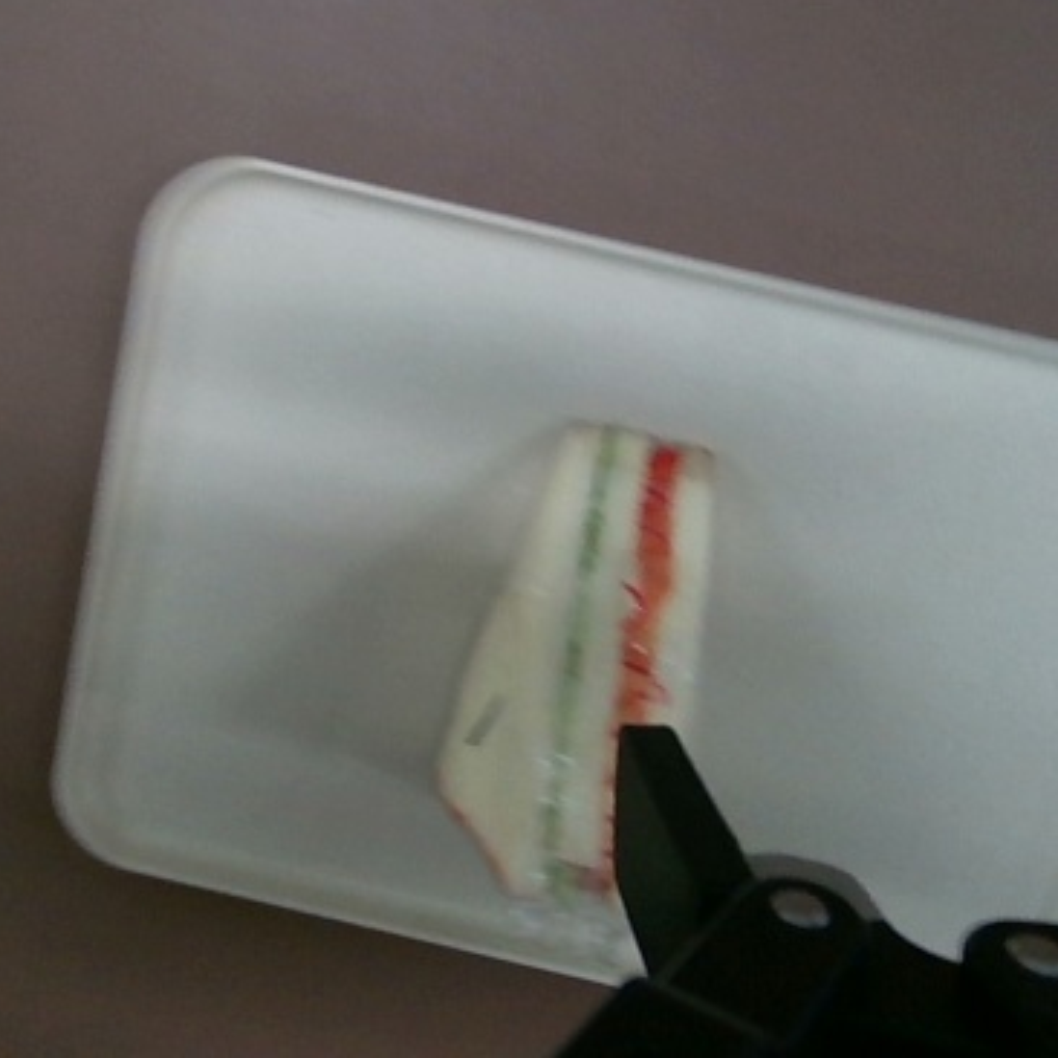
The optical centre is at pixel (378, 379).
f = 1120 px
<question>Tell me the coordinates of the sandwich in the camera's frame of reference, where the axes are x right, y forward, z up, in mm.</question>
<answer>66, 354, -82</answer>
